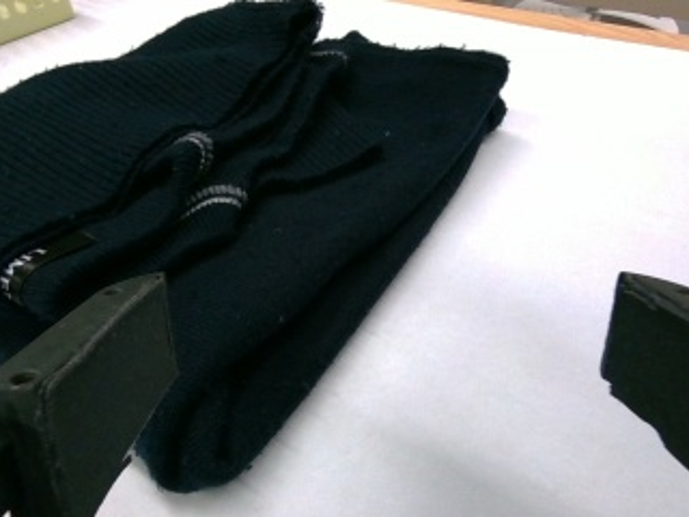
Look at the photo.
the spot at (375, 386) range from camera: 6.0 inches
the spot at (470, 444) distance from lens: 5.4 inches
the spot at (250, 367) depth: 6.2 inches
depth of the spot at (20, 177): 6.8 inches
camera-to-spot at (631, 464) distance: 5.2 inches
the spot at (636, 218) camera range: 8.0 inches
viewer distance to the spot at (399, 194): 8.1 inches
